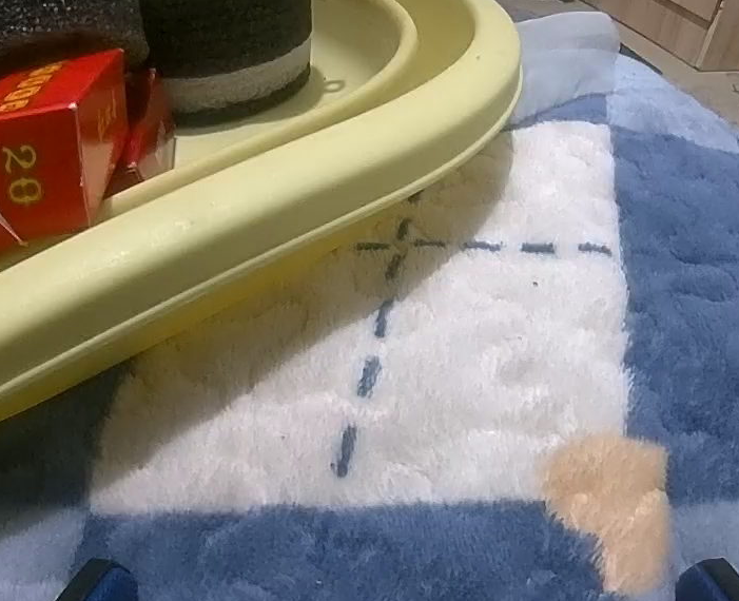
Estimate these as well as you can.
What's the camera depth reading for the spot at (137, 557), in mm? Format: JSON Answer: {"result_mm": 117}
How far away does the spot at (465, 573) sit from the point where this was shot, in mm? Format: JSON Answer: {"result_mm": 115}
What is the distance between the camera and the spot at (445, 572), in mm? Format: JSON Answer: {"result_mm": 115}
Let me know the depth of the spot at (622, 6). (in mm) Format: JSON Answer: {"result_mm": 1540}
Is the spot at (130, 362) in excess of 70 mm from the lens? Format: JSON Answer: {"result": true}
